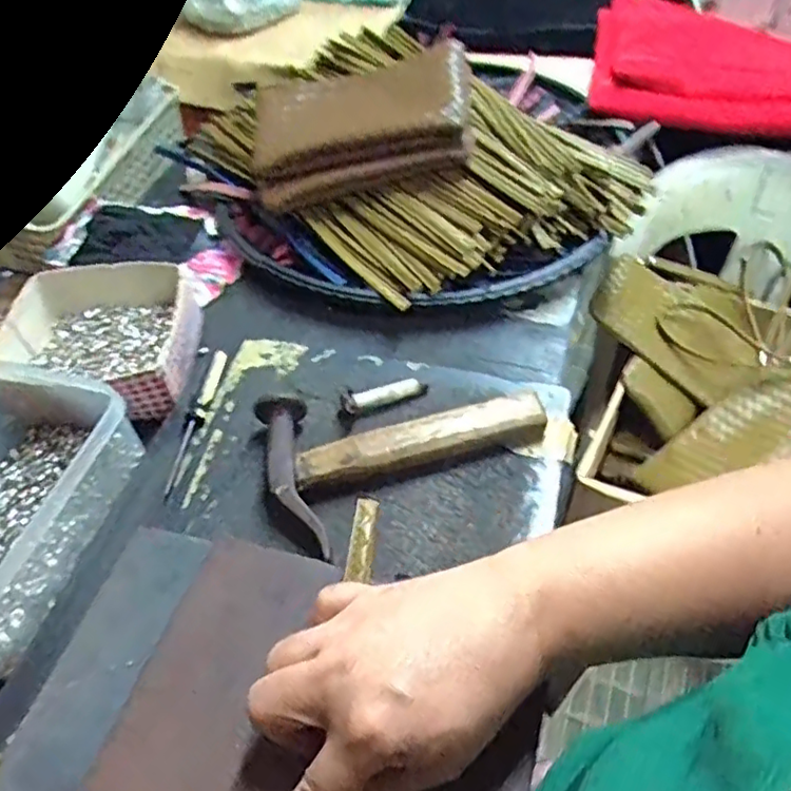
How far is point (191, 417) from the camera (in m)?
0.486
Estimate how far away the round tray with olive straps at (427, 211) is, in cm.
64.2
